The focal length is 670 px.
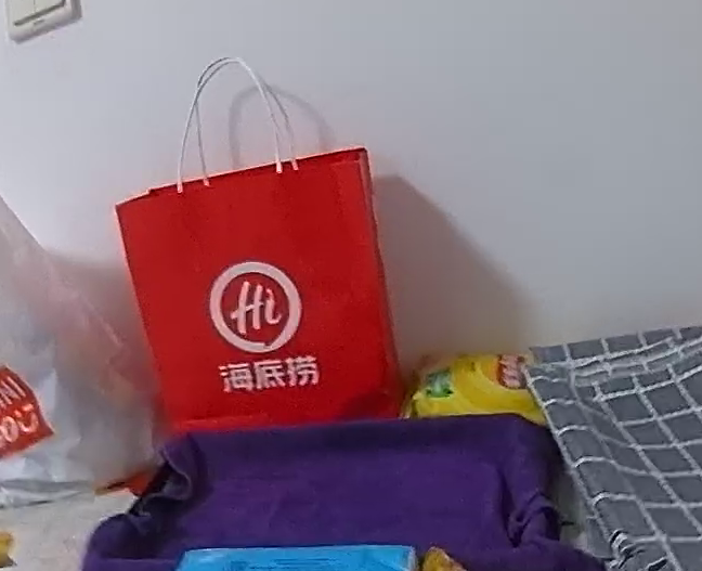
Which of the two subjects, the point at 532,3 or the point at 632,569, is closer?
the point at 632,569

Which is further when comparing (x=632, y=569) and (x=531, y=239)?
(x=531, y=239)

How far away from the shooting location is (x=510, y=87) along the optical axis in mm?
634

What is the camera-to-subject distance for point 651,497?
419 mm

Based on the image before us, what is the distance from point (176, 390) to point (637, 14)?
1.932 feet

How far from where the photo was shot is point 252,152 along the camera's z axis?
675 mm

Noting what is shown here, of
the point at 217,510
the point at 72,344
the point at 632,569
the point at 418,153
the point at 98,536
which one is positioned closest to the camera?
the point at 632,569

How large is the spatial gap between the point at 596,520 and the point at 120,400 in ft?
1.516

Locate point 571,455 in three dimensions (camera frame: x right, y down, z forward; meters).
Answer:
(0.162, 0.122, 0.460)

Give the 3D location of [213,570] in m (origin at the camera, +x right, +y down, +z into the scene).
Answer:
(-0.089, 0.170, 0.379)

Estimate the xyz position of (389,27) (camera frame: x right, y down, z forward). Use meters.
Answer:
(0.029, -0.259, 0.630)

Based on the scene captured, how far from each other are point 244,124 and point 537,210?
30.8 centimetres

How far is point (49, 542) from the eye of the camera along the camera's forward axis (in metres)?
0.551

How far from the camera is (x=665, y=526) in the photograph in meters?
0.381

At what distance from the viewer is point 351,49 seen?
0.639 meters

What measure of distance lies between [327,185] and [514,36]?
249mm

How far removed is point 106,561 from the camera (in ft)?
1.457

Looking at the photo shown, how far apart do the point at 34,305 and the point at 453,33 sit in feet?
1.530

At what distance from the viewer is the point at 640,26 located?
23.66 inches

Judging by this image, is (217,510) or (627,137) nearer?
(217,510)

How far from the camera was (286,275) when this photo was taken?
0.585 meters

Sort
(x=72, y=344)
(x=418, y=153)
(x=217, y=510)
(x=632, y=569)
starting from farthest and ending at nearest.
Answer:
(x=418, y=153) > (x=72, y=344) > (x=217, y=510) > (x=632, y=569)

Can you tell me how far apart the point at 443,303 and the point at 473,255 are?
61 millimetres
